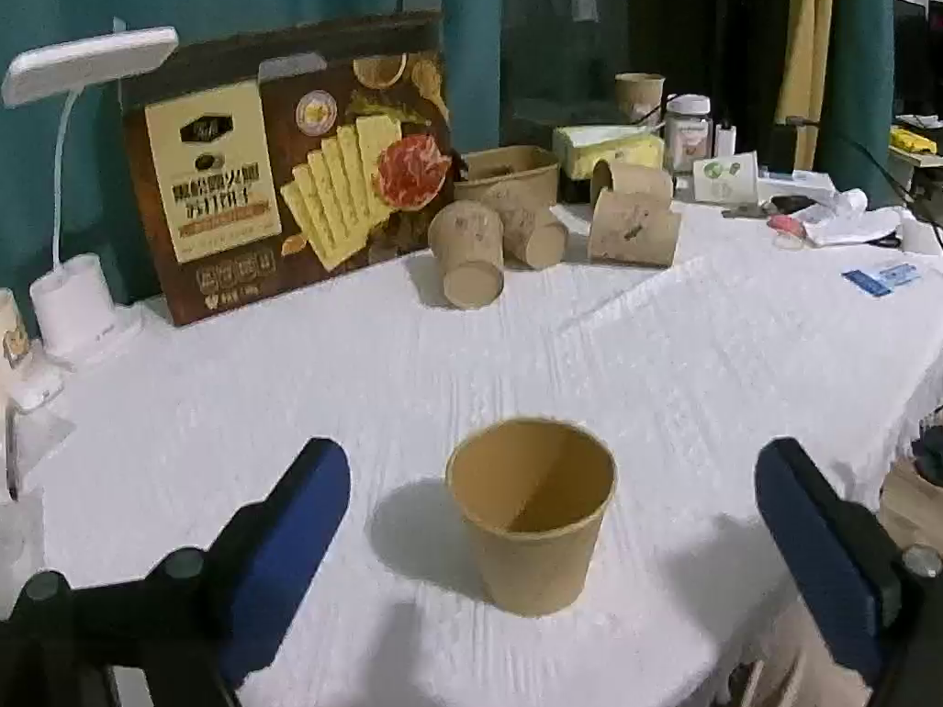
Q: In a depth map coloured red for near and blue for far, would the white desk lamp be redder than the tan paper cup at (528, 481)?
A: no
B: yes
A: A
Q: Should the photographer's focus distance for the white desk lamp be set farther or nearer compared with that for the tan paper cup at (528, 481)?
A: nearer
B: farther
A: B
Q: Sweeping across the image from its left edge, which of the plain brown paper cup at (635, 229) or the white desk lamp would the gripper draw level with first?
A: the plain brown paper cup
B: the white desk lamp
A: B
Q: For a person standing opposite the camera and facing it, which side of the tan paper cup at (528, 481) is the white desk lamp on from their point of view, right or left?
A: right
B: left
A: A
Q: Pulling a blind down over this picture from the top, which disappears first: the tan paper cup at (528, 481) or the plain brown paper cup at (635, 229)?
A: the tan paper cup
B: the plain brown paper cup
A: B
